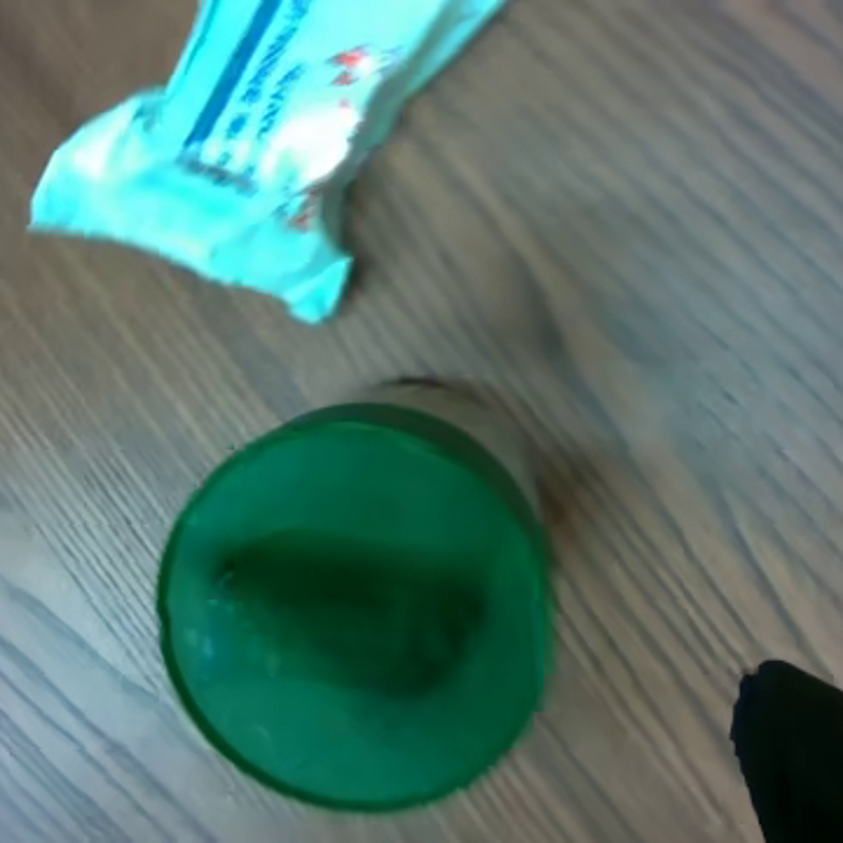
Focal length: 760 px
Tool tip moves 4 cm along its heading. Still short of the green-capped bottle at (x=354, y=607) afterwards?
No.
